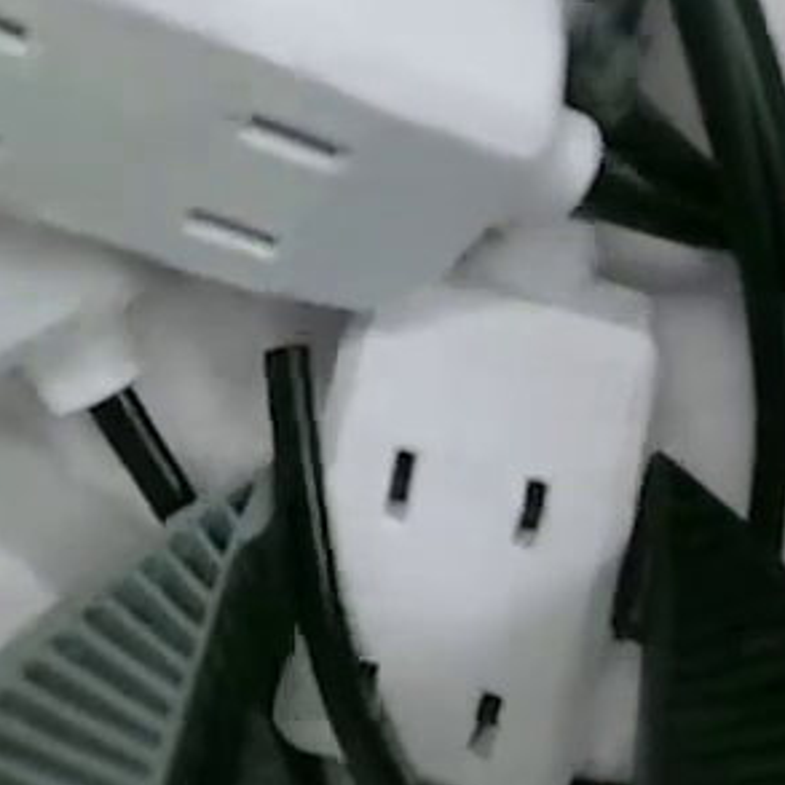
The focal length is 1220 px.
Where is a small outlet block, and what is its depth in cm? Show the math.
Pixel: (475, 588)
Endpoints: (333, 547), (625, 547)
Apparent size = 625 - 333 = 292 px
True size ≈ 2.6 cm
Distance from the camera = focal length · true size / apparent size = 1220 · 2.6 / 292 = 10.9 cm
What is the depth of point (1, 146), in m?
0.090
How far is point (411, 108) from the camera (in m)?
0.083
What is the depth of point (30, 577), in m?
0.113
